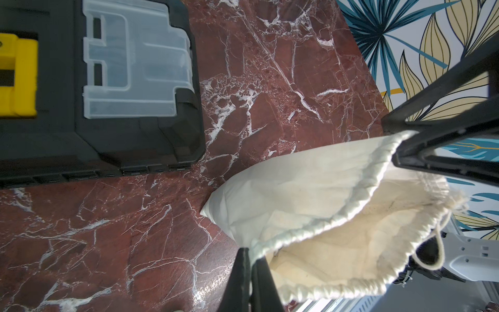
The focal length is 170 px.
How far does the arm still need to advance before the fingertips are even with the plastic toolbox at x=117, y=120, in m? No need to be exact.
0.11 meters
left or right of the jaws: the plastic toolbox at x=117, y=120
Left
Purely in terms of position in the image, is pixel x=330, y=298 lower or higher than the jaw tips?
Lower
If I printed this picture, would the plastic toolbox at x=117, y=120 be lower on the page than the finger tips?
No
